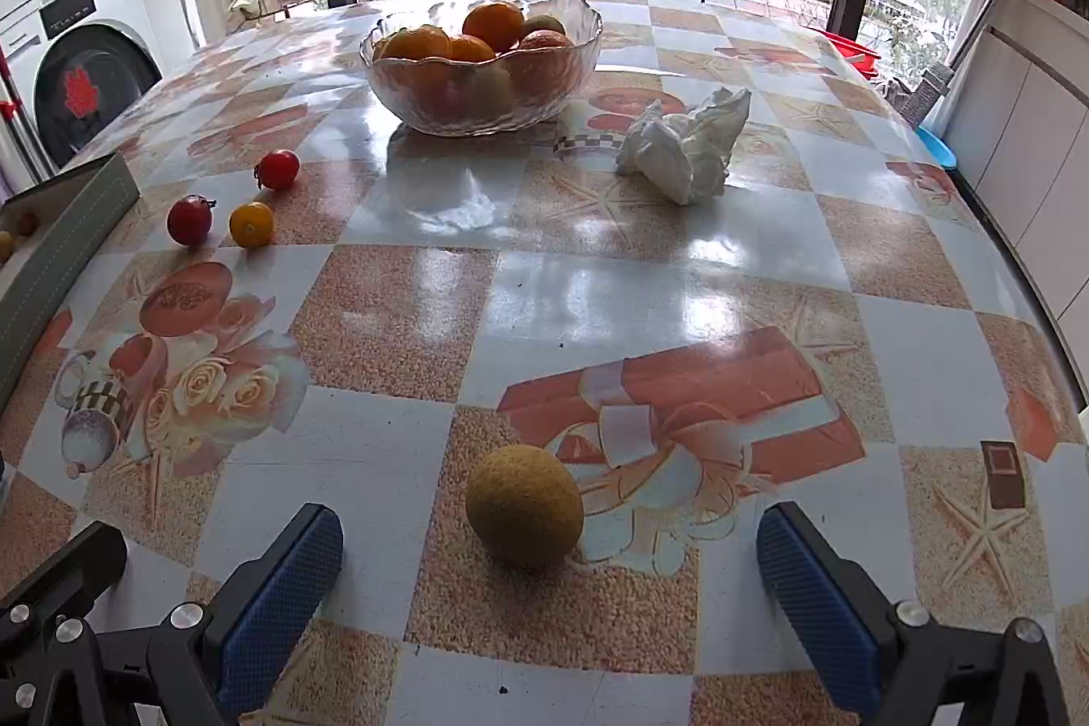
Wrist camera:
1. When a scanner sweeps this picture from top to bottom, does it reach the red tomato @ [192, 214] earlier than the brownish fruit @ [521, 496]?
yes
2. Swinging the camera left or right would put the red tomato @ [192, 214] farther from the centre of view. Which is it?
right
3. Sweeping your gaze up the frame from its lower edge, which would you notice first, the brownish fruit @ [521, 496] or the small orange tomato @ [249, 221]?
the brownish fruit
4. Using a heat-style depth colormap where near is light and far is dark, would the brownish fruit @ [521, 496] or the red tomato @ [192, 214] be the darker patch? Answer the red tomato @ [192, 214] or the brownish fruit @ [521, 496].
the red tomato
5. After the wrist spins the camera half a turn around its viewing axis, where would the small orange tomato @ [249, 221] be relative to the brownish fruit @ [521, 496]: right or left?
right
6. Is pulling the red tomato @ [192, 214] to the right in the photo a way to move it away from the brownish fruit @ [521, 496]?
no
